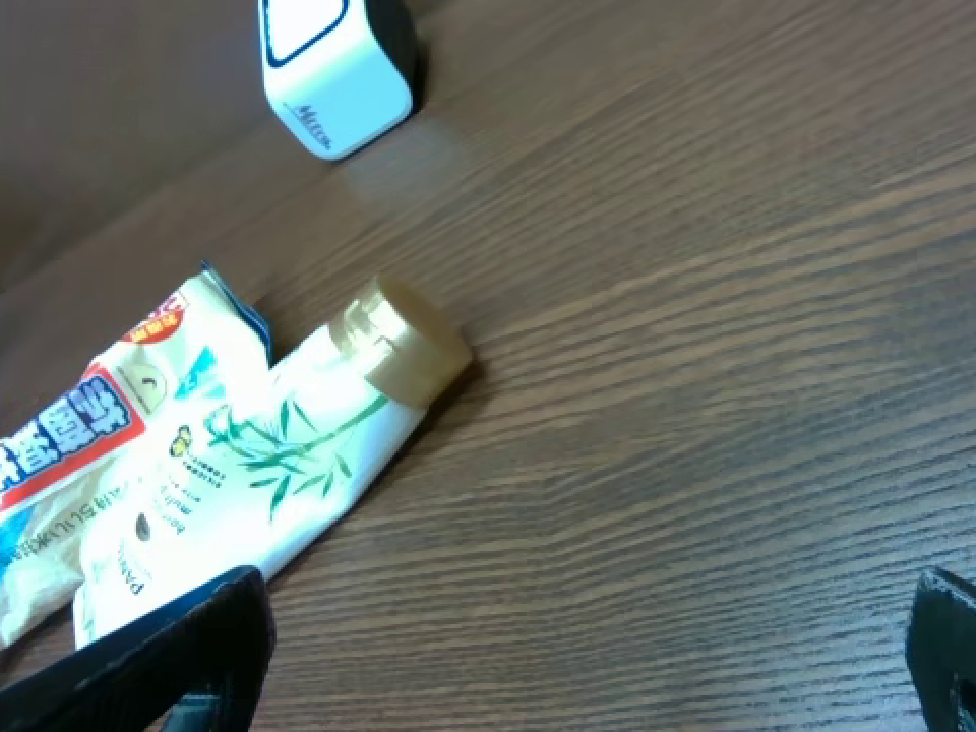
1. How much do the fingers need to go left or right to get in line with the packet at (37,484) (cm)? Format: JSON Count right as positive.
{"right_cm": -25.2}
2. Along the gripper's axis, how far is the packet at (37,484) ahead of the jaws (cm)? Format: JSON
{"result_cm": 17.5}
